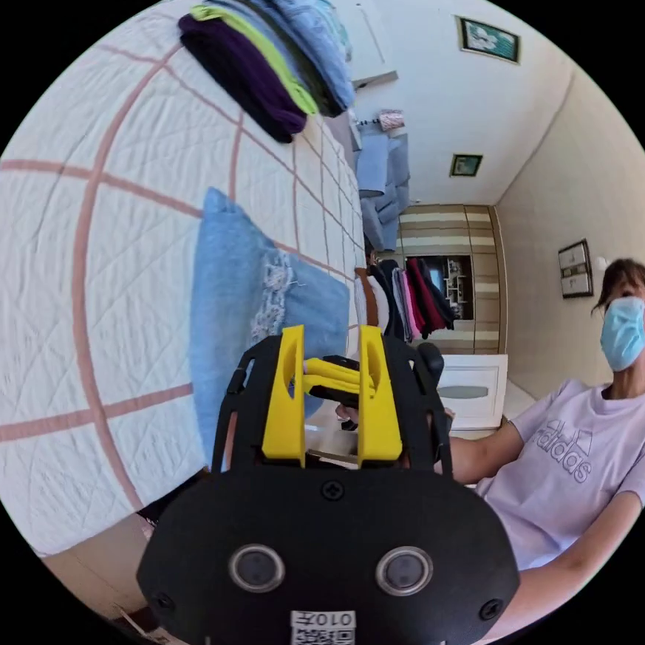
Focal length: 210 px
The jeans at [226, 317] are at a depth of twenty-three centimetres.
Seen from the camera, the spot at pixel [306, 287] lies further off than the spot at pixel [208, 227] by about nineteen centimetres.
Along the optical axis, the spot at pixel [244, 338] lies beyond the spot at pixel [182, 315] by four centimetres.
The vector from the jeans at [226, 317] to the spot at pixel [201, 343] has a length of four centimetres.
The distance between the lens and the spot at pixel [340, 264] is eighty-two centimetres.
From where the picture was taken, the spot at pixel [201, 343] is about twenty-one centimetres away.
